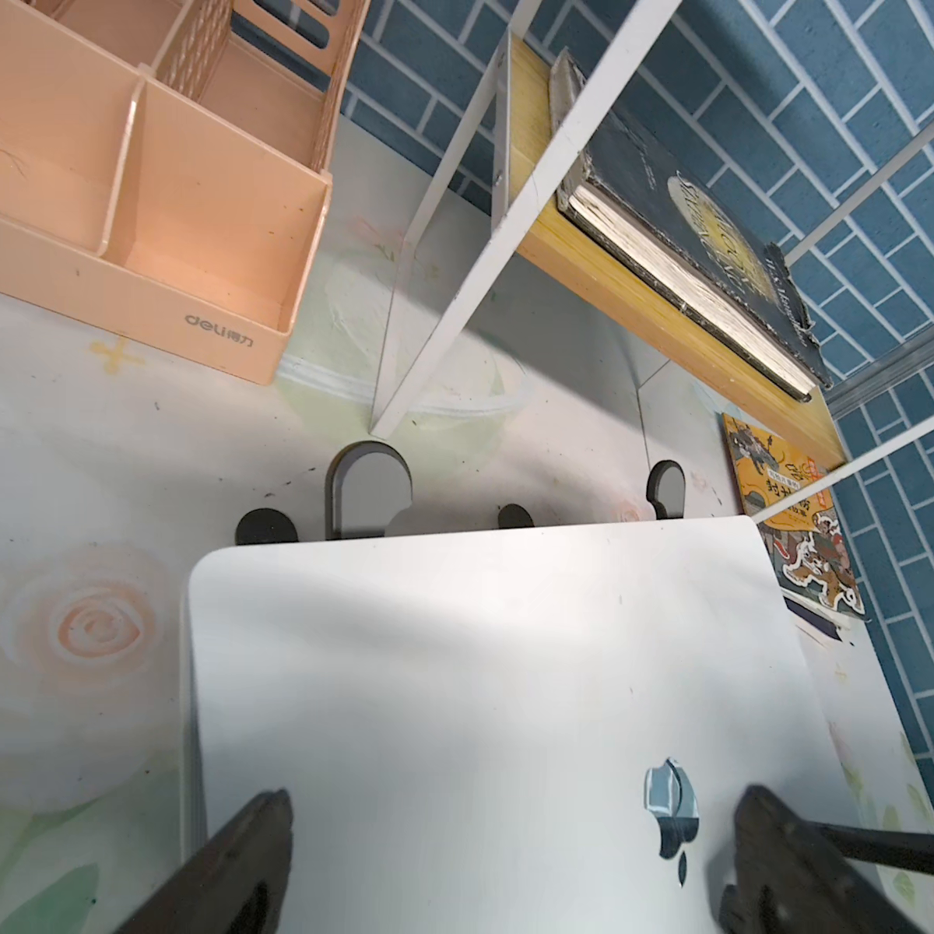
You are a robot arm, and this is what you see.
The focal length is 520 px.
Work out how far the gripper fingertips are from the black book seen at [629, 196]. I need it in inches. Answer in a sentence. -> Distance from the claw tips to the black book seen at [629, 196] is estimated at 10.1 inches.
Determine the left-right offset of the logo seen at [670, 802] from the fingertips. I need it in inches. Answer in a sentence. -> I need to move sideways to line up with the logo seen at [670, 802], and the move is 2.4 inches right.
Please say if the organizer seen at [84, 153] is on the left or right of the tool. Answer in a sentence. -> Aligning the TCP with the organizer seen at [84, 153] requires a shift to the left.
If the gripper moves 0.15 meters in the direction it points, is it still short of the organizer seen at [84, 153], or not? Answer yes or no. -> Yes.
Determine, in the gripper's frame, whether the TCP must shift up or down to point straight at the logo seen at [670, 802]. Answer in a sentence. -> For pointing at the logo seen at [670, 802], the required vertical shift in the gripper's own frame is down.
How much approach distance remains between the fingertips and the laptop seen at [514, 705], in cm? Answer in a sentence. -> Moving straight along its axis, the tool tip reaches the level of the laptop seen at [514, 705] after 6.7 centimeters.
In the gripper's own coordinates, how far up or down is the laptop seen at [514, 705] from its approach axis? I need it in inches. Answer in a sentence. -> For the arm to point straight at the laptop seen at [514, 705], its up/down shift in the end effector's frame is 2.1 inches down.
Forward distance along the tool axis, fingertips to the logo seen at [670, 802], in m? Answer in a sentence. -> The axial distance from the jaws to the logo seen at [670, 802] is 0.069 meters.
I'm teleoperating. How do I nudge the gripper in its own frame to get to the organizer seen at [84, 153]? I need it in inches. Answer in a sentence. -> In the end effector's frame, the offset from the fingertips to the organizer seen at [84, 153] is 7.9 inches left, 4.4 inches up and 8.9 inches forward.
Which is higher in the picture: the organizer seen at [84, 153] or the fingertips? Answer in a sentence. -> In the picture, the organizer seen at [84, 153] appears higher than the fingertips.
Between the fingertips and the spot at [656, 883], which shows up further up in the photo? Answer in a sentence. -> In the photo, the fingertips appear further up.
